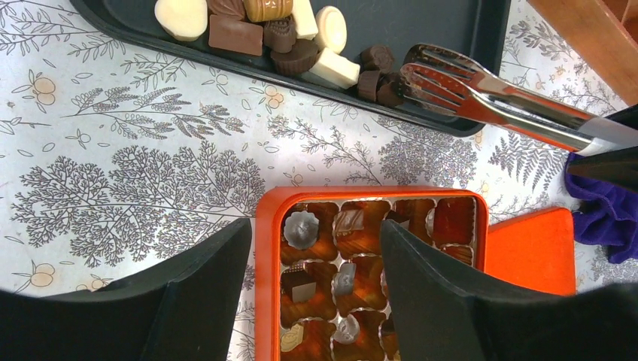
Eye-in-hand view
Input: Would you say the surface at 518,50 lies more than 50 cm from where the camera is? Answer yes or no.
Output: No
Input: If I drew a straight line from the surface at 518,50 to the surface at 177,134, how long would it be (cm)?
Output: Approx. 35.9 cm
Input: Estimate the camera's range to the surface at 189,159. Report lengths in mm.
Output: Approx. 230 mm
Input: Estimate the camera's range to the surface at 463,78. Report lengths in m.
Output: Approx. 0.229 m
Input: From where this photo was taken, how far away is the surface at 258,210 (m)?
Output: Approx. 0.243 m
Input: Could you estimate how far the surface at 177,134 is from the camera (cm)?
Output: Approx. 22.7 cm
